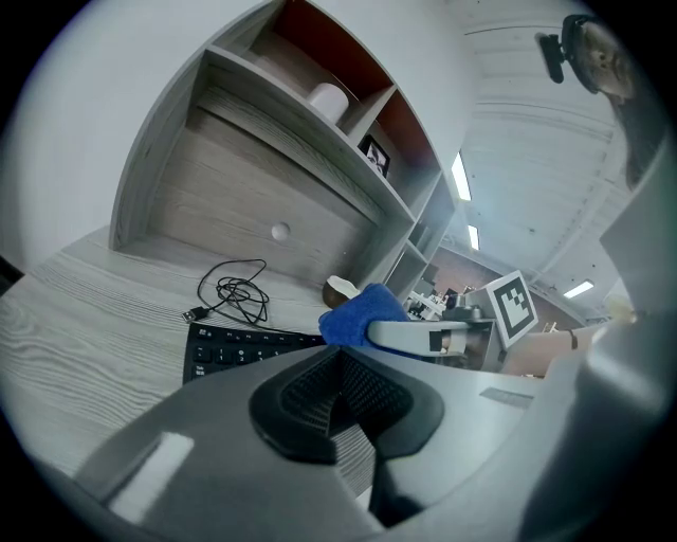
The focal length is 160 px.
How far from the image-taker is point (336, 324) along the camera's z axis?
0.577 feet

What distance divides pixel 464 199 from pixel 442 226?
7.559 ft

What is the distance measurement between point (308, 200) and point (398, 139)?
358mm

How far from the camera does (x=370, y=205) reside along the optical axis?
1.619 ft

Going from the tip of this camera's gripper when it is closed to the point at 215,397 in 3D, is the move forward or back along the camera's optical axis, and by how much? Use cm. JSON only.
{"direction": "back", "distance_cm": 6.5}

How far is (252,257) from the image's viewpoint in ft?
1.268

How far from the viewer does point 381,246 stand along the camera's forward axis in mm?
536

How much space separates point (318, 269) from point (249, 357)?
0.398m

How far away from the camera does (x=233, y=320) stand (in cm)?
19.3

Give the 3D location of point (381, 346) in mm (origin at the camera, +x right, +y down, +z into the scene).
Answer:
(46, 84, 157)

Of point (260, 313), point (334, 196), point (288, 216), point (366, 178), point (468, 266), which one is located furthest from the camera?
point (468, 266)

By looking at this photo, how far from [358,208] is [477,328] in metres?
0.438

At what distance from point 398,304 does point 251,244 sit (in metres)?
0.364

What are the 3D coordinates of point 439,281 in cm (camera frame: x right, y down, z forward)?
(329.4, 41.3, 465.3)

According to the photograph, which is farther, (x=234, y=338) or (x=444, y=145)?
(x=444, y=145)

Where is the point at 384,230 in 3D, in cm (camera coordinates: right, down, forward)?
(16.5, -13.6, 54.4)

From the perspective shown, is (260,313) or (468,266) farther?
(468,266)

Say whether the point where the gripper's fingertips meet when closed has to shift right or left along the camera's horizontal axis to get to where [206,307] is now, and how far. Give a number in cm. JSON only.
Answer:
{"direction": "left", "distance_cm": 18.9}

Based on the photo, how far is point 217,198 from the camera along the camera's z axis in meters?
0.284

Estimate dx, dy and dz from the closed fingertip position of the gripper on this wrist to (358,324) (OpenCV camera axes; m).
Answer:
(0.014, 0.009, 0.059)

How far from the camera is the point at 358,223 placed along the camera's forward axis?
0.525 meters

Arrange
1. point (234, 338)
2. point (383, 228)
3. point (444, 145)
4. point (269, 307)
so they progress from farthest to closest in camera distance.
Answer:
point (444, 145) > point (383, 228) > point (269, 307) > point (234, 338)

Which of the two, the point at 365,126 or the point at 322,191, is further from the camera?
the point at 322,191

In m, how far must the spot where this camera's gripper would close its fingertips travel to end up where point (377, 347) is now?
0.067

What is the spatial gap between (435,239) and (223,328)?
0.772 meters

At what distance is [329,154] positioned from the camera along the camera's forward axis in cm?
32.3

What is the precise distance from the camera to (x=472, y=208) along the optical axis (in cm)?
265.3
